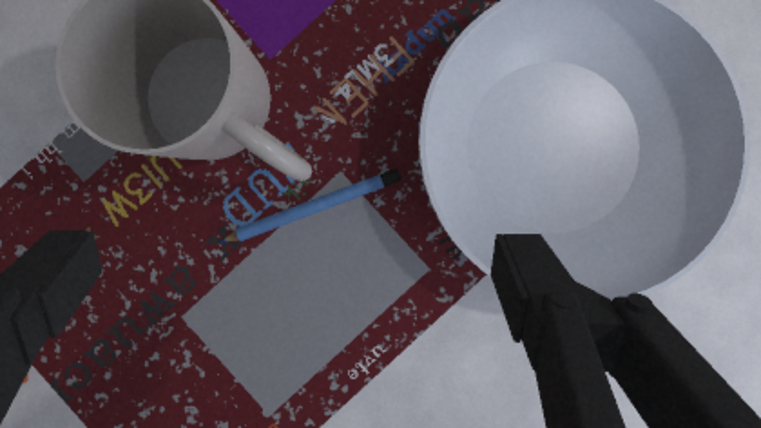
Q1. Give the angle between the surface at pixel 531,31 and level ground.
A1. Approx. 43°

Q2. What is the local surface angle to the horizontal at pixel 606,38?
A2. Approx. 42°

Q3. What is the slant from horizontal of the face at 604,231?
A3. Approx. 31°

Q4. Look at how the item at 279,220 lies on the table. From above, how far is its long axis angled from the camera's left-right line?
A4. Approx. 21°

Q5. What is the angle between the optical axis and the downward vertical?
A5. Approx. 4°

